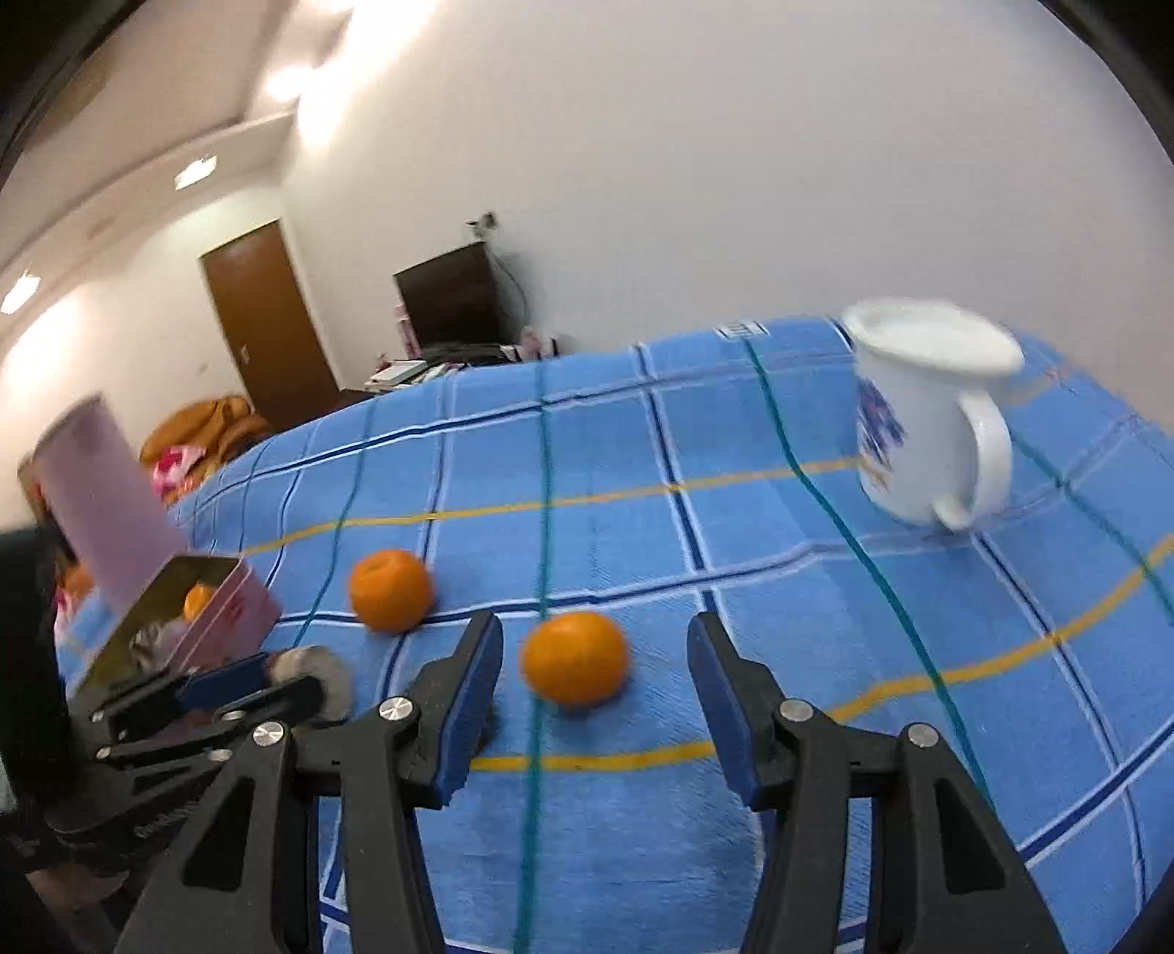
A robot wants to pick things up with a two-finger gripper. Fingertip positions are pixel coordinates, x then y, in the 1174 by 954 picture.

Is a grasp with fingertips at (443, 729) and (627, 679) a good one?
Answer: No

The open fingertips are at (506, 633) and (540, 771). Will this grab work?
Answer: No

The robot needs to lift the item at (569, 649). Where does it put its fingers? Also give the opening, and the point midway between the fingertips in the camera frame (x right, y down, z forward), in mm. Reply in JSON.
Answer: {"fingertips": [[572, 607], [599, 758]], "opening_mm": 74, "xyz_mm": [-3, 65, 166]}

